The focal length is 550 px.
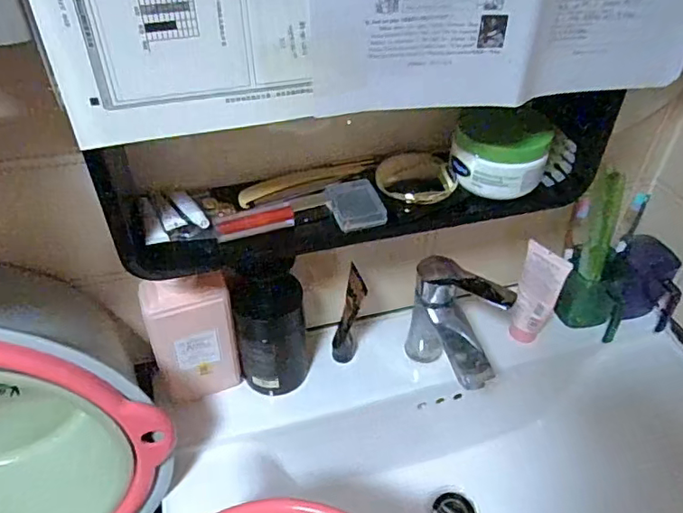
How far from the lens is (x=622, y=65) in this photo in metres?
0.42

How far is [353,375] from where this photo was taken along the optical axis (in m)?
0.73

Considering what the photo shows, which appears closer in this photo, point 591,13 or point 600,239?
point 591,13

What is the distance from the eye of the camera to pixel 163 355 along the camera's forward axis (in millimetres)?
602

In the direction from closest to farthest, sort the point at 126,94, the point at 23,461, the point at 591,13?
the point at 126,94 → the point at 591,13 → the point at 23,461

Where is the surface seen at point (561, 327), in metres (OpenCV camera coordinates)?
(0.320, 0.103, 0.803)

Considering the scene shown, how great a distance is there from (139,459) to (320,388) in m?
0.24

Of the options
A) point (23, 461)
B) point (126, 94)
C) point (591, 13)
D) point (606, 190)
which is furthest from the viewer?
point (606, 190)

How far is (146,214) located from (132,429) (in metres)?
0.21

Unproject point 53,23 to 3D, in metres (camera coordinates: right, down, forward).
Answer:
(-0.160, -0.129, 0.307)

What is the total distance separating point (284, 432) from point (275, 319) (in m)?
0.17

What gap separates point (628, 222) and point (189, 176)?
58.1 centimetres

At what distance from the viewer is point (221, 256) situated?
0.56m

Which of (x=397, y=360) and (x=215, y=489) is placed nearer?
(x=215, y=489)

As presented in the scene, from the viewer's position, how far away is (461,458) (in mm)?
768

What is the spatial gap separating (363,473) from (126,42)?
0.61m

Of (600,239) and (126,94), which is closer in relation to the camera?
(126,94)

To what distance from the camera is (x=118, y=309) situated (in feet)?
2.09

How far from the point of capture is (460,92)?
0.39 meters

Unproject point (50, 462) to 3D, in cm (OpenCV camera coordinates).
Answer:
(-34.1, 24.1, 64.5)

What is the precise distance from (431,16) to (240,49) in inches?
4.94

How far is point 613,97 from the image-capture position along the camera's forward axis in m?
0.50

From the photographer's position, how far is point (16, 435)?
2.047ft
